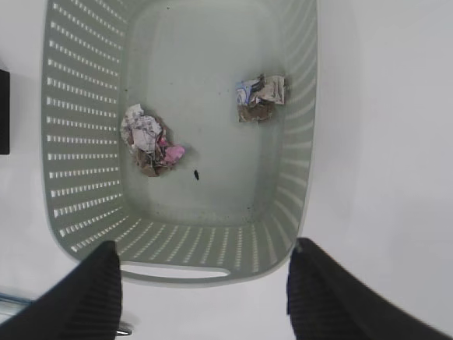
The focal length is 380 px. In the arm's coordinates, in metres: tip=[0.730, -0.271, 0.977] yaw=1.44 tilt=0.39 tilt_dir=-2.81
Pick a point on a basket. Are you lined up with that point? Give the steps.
Basket: at (173, 55)
Spot straight below the gripper: (240, 185)
Gap right in the image: about -0.055 m
Gap up in the image: about 0.104 m
Image right, in the arm's axes = (cos(yaw), sin(yaw)) = (cos(1.44), sin(1.44)) = (0.130, 0.991)
Image up, in the arm's axes = (-sin(yaw), cos(yaw)) = (-0.991, 0.130)
Move = gap right * image right + gap up * image up = -0.055 * (0.130, 0.991) + 0.104 * (-0.991, 0.130) = (-0.110, -0.041) m
Target = tip + move = (0.730, -0.271) + (-0.110, -0.041) = (0.620, -0.312) m
Length of the move = sqrt((-0.110)^2 + (-0.041)^2) = 0.117 m
Lined up (within 0.02 m)? 0.117 >= 0.02, so no
